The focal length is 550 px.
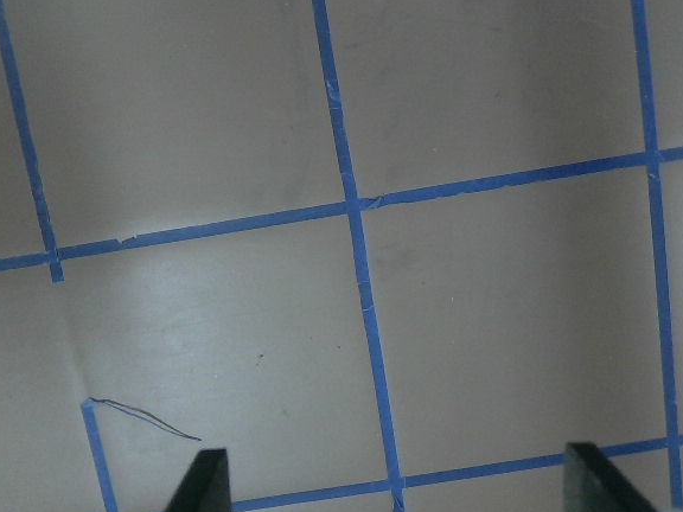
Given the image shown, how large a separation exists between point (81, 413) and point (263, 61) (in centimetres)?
32.8

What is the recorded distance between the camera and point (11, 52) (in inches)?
16.88

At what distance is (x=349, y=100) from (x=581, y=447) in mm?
341

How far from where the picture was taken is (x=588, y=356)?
0.453 meters

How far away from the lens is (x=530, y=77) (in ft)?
1.389

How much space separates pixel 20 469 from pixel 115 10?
39.0 cm

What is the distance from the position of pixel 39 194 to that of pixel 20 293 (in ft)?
0.273

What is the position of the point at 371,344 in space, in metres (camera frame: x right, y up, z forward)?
(0.025, -0.073, 0.456)

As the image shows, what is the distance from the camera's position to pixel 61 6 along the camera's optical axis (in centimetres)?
42.3

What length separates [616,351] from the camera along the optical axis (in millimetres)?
452

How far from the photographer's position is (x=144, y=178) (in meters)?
0.441

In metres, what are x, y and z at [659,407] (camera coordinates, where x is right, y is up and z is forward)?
(0.269, -0.128, 0.458)

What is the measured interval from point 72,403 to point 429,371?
0.989 feet

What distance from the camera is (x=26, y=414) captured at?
18.51 inches

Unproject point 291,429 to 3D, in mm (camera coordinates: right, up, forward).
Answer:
(-43, -147, 468)

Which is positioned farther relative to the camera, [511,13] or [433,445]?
[433,445]

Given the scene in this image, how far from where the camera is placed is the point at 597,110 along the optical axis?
0.426 meters

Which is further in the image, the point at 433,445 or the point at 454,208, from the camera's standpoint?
the point at 433,445

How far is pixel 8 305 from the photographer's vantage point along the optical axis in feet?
1.500

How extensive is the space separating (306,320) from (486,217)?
0.552 feet

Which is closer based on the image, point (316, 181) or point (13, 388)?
point (316, 181)
